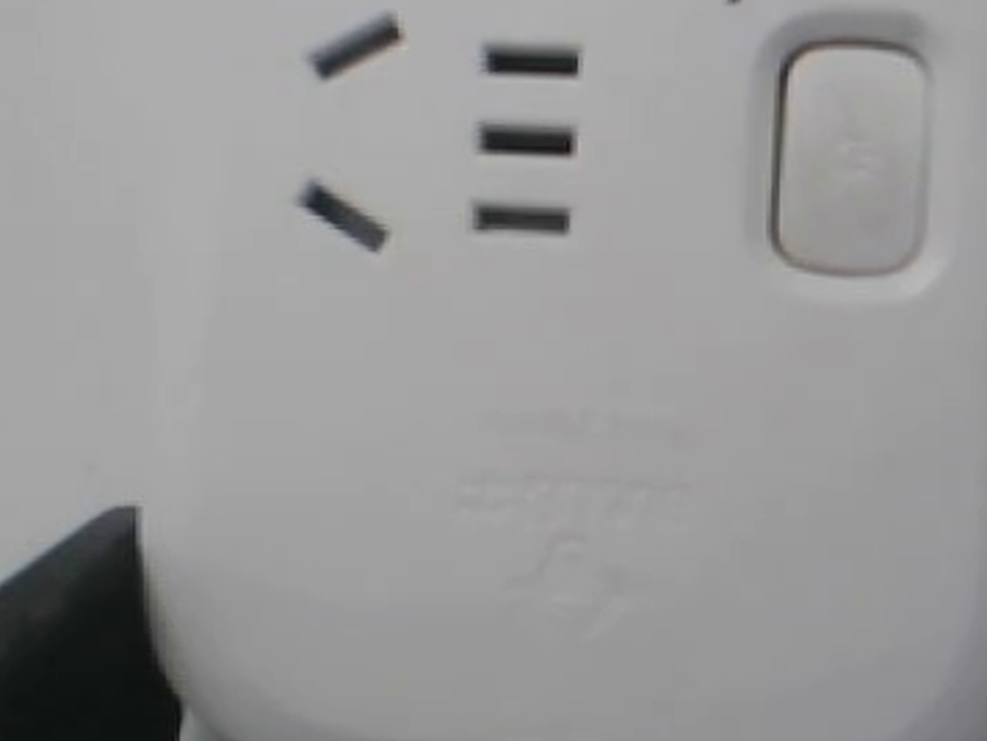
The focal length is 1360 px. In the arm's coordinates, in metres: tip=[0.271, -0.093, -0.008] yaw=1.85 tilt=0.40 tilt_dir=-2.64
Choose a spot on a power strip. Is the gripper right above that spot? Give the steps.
Power strip: at (601, 465)
Spot straight below the gripper: (600, 663)
Offset right in the image ≈ 0.001 m
Offset up in the image ≈ 0.019 m
Image right, in the arm's axes = (cos(yaw), sin(yaw)) = (cos(1.85), sin(1.85)) = (-0.276, 0.961)
Image up, in the arm's axes = (-sin(yaw), cos(yaw)) = (-0.961, -0.276)
Move = offset right × image right + offset up × image up = 0.001 × (-0.276, 0.961) + 0.019 × (-0.961, -0.276) = (-0.019, -0.004) m
Target = tip + move = (0.271, -0.093) + (-0.019, -0.004) = (0.252, -0.097) m
Length of the move = √((-0.019)² + (-0.004)²) = 0.019 m
Lined up (within 0.02 m)? 0.019 < 0.02, so yes
